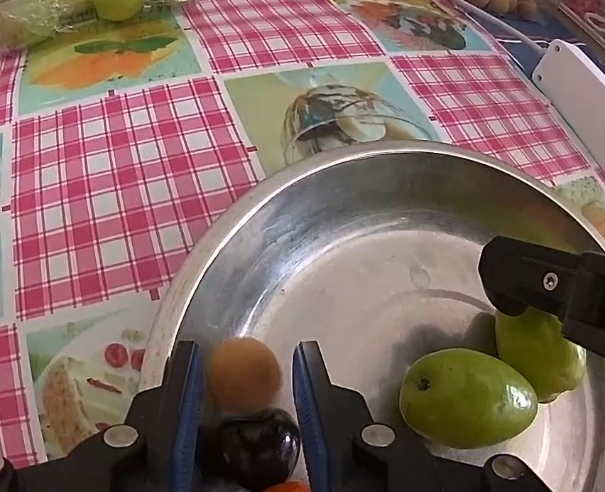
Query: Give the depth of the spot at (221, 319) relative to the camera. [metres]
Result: 0.155
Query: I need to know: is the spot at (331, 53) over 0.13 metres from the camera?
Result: yes
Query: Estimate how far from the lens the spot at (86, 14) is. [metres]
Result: 0.246
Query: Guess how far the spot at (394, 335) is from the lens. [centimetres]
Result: 18.1
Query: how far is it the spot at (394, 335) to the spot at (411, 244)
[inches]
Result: 1.8
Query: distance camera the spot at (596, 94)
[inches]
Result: 10.5
